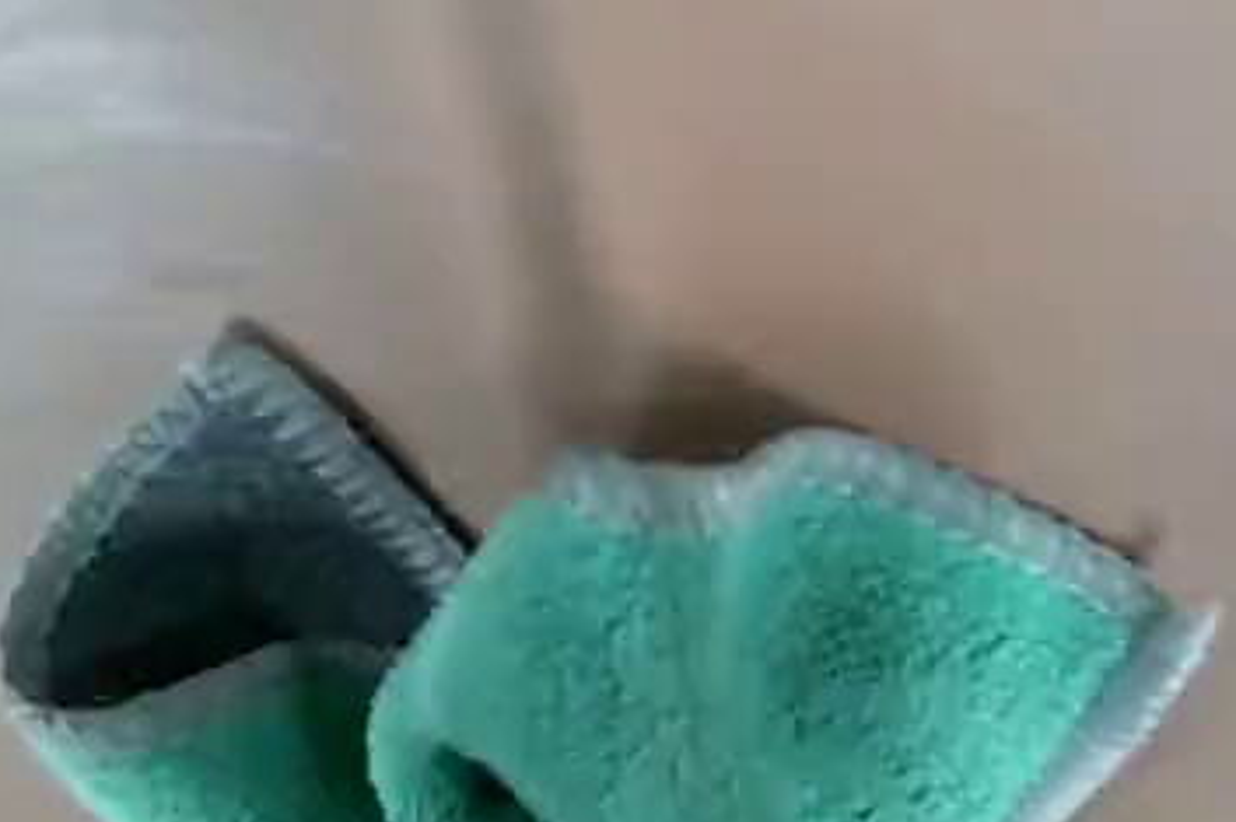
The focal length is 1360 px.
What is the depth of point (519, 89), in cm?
10.5
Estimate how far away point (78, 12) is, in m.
0.109
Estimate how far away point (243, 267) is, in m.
0.120
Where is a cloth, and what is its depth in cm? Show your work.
Pixel: (775, 708)
Edges: (19, 588), (1078, 809)
Size in pixels = sqrt((1078 - 19)^2 + (809 - 588)^2) = 1082 px
Real size: about 10.0 cm
Distance = focal length * real size / size in pixels = 1360 * 10.0 / 1082 = 12.6 cm
